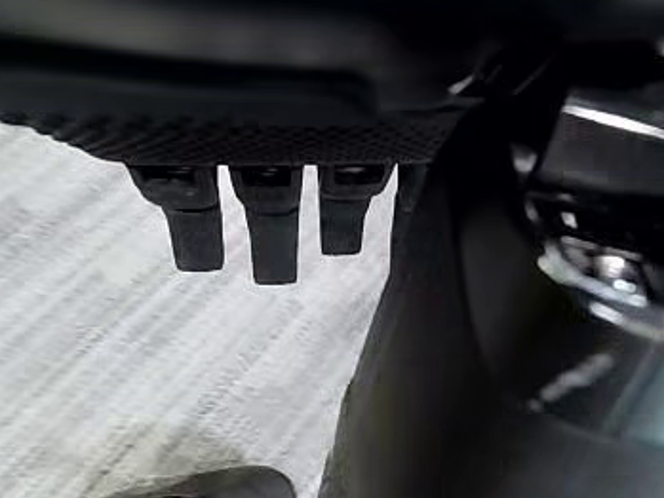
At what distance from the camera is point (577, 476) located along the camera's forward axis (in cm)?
7.2

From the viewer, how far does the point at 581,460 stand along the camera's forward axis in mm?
71

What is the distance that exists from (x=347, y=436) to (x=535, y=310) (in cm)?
5.2

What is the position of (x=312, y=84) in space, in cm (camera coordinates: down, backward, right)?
(-1.8, -6.4, -0.2)

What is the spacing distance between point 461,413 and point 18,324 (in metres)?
0.601

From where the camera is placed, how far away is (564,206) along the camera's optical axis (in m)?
0.070

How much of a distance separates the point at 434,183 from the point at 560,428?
3.5cm

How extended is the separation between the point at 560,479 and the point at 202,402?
1.856 feet

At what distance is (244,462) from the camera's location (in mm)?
595

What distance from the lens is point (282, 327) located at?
0.641 m

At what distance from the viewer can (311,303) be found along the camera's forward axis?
25.85 inches

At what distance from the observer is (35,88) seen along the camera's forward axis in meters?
0.065

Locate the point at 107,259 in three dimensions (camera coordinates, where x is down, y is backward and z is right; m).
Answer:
(0.010, -0.615, -0.236)

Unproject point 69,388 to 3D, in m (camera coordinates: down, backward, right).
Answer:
(0.135, -0.576, -0.255)

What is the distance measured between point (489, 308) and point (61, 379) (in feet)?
1.935

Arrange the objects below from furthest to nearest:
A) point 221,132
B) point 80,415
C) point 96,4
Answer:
point 80,415 → point 221,132 → point 96,4

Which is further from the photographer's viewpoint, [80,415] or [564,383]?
[80,415]

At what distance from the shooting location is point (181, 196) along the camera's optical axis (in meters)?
0.137

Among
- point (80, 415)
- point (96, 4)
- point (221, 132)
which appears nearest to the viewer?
point (96, 4)

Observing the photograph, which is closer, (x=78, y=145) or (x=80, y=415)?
(x=78, y=145)

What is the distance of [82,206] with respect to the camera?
62.4cm

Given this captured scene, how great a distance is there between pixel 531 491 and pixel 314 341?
577mm
